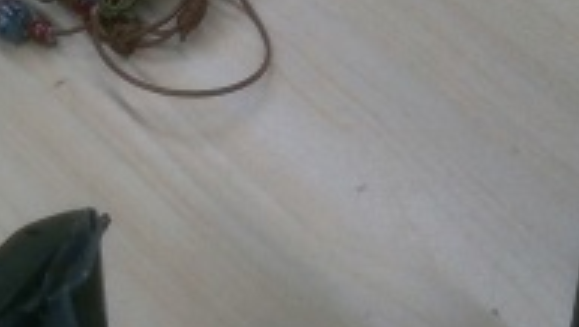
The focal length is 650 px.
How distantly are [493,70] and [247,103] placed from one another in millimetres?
56

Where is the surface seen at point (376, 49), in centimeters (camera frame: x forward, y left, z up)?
(15.1, -2.0, 2.6)

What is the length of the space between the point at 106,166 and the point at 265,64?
0.043 meters

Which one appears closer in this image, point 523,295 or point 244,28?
point 523,295

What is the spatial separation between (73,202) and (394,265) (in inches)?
2.78

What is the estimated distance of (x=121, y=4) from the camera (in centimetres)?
14.5

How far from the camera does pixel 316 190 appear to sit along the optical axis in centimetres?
14.0

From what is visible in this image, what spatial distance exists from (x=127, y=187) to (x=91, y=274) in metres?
0.059

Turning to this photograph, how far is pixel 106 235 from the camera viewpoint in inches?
5.48

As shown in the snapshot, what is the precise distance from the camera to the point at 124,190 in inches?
5.61

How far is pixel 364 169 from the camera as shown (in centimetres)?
14.1

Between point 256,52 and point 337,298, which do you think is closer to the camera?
point 337,298

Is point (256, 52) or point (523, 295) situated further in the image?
point (256, 52)

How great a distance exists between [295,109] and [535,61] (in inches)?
2.16

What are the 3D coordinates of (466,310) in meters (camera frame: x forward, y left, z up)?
(0.130, -0.036, -0.030)

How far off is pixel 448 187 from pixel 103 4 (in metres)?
0.085

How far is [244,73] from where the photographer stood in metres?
0.151

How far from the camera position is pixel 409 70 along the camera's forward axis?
149 millimetres

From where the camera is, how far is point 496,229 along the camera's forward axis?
0.135 m

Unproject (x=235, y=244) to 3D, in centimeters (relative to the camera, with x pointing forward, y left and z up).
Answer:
(13.7, 1.1, -1.7)

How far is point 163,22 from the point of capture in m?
0.147
